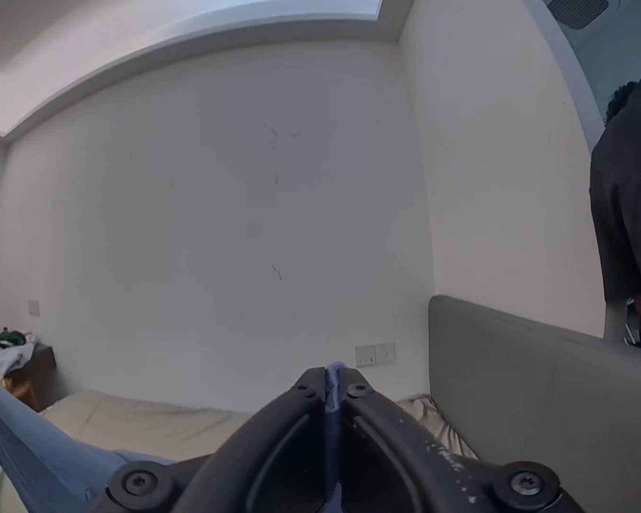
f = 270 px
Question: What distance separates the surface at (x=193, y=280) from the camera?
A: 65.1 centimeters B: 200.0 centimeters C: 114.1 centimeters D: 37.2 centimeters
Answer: C

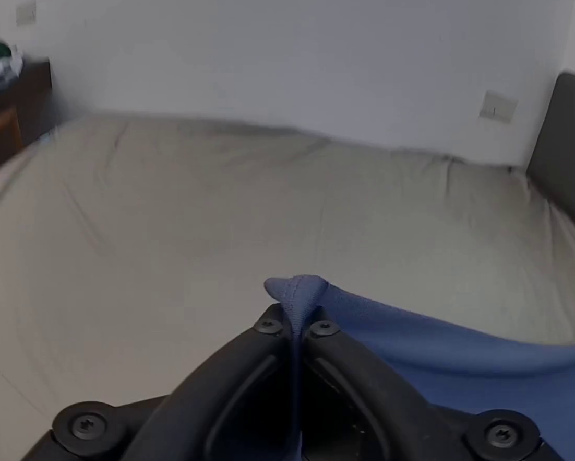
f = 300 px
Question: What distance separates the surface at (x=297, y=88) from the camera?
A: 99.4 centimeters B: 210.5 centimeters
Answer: A

